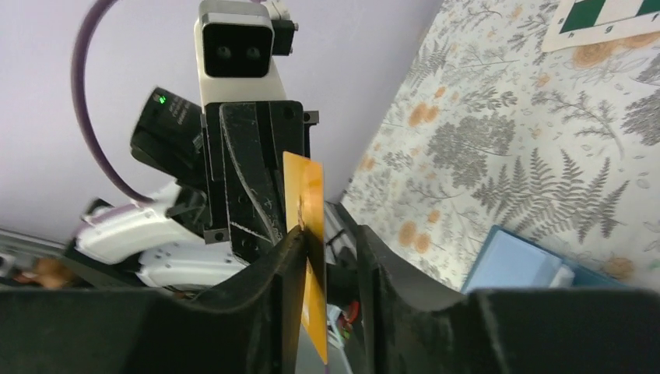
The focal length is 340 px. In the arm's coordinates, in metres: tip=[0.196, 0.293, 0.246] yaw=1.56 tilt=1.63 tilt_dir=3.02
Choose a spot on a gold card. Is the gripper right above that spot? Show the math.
Gold card: pixel (303, 171)
Where the gripper would land: (634, 342)
Offset right in the image ≈ 0.022 m, ignoring height (the point only appears left of the landing spot because of the viewpoint)
Offset up in the image ≈ 0.005 m
Image right, in the arm's axes = (cos(yaw), sin(yaw)) = (cos(1.56), sin(1.56)) = (0.011, 1.000)
Image up, in the arm's axes = (-sin(yaw), cos(yaw)) = (-1.000, 0.011)
Move = offset right · image right + offset up · image up = 0.022 · (0.011, 1.000) + 0.005 · (-1.000, 0.011) = (-0.005, 0.022) m
Target = tip + move = (0.196, 0.293) + (-0.005, 0.022) = (0.191, 0.315) m
Length of the move = √((-0.005)² + 0.022²) = 0.023 m
Lined up (within 0.02 m)? 0.023 ≥ 0.02, so no
